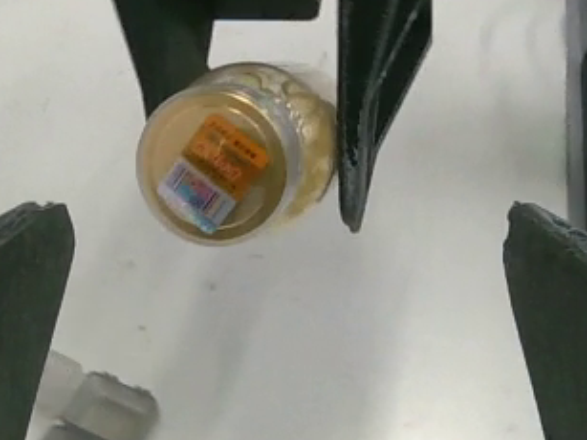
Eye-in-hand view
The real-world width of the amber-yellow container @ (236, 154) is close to 53 mm.
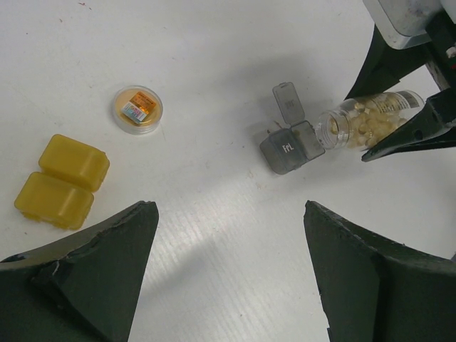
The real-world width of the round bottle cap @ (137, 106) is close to 39 mm.
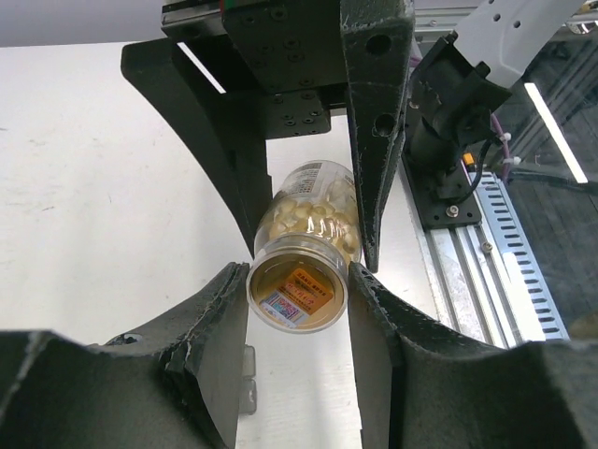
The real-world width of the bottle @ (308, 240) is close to 47 mm.
